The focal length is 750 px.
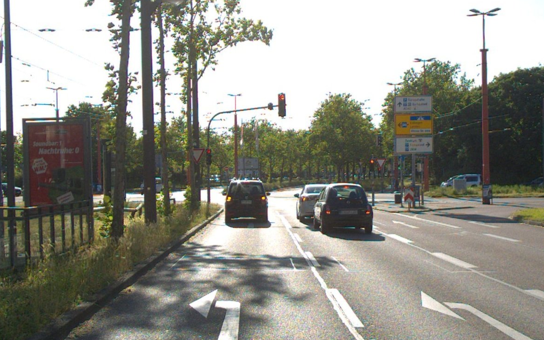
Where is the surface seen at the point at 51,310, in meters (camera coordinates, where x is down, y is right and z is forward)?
(1.41, -2.33, 7.89)

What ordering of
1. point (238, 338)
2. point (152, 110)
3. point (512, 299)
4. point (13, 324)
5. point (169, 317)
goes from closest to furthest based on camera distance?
point (13, 324), point (238, 338), point (169, 317), point (512, 299), point (152, 110)

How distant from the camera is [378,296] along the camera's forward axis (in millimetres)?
10573

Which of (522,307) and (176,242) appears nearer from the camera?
(522,307)

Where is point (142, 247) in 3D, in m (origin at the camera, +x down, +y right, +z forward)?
(1.52, -2.66, 15.41)

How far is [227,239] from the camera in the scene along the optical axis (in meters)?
21.4

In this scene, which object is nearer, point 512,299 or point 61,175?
point 512,299

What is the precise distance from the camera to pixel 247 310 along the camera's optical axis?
938 cm

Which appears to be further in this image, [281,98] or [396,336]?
[281,98]

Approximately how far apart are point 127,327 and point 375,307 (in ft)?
10.6

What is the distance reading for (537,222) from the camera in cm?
2731

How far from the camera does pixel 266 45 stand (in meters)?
33.0

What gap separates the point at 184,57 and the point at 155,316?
25829 mm

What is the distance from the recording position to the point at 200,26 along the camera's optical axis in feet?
111

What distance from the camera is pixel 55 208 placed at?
13097 millimetres

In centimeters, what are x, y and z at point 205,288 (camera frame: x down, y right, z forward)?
(168, -98, 1107)

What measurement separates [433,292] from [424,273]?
228cm

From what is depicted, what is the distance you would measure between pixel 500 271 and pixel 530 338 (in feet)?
20.2

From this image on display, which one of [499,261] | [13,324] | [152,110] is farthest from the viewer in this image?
[152,110]

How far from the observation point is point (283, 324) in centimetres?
836

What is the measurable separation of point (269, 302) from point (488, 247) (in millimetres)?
10057

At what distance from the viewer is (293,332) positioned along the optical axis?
7.90 metres

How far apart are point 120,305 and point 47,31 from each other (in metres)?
12.5
